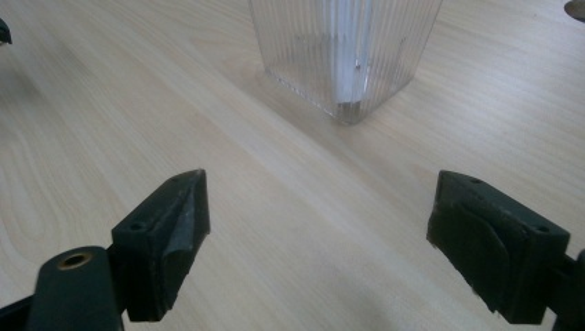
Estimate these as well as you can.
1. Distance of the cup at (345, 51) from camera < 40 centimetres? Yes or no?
yes
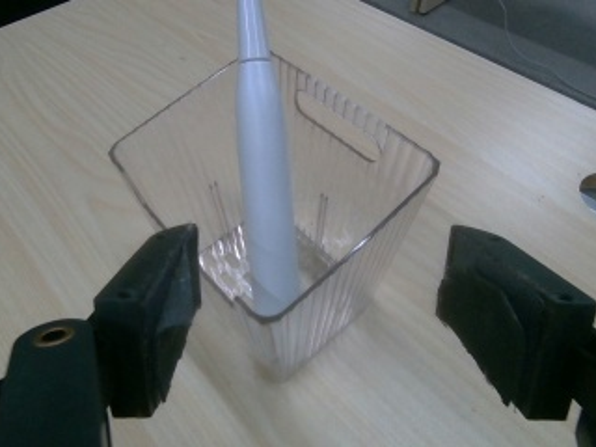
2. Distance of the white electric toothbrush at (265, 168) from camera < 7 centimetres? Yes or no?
no
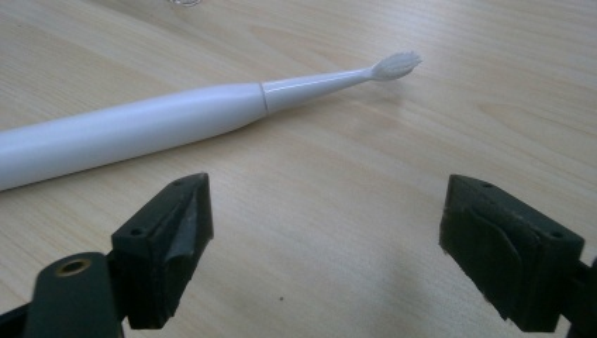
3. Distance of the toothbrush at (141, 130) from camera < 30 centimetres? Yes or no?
yes
